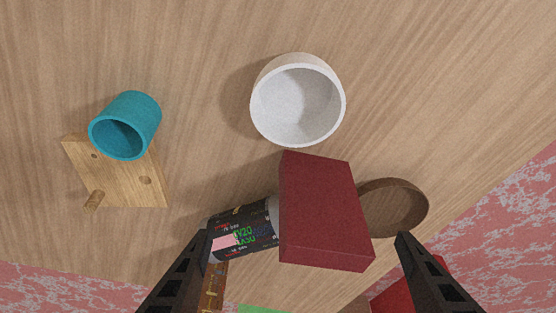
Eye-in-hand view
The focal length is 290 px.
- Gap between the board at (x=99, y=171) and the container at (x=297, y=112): 0.13 metres
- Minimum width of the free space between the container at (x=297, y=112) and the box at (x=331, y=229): 0.03 metres
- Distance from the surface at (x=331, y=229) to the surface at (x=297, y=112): 0.13 metres
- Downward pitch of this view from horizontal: 51°
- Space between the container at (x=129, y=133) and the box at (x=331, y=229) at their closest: 0.14 metres
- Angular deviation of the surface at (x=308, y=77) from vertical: 90°
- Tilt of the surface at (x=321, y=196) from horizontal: 90°
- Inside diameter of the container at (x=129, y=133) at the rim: 0.05 metres
